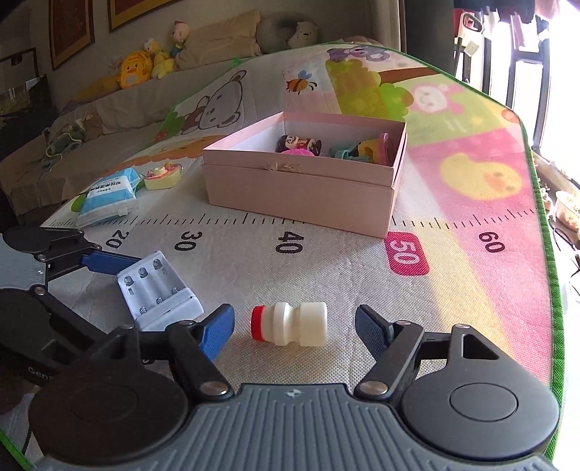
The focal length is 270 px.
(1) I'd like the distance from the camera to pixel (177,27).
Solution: about 107 cm
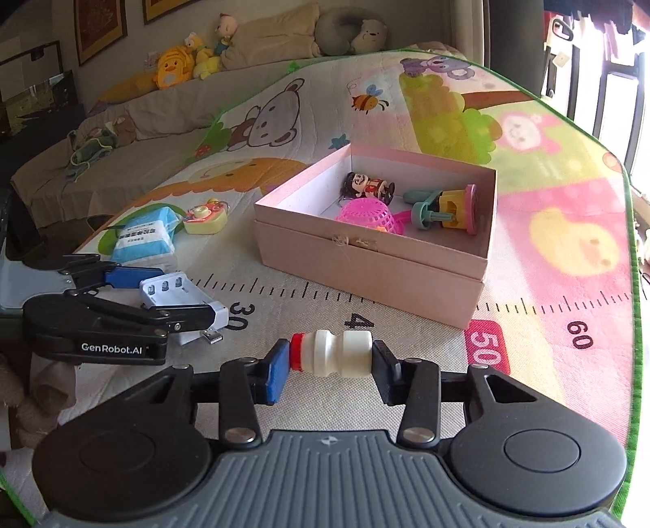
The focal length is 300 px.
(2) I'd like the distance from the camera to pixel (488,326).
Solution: about 22 cm
